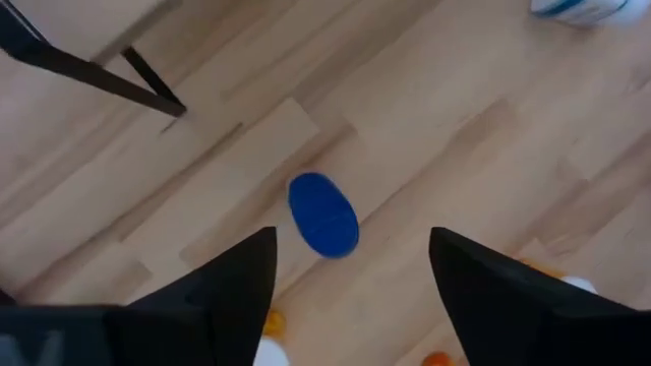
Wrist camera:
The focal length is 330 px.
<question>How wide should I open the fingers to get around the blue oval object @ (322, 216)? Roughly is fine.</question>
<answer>0.04m</answer>
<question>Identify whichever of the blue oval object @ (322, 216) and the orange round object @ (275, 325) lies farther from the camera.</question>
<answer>the orange round object</answer>
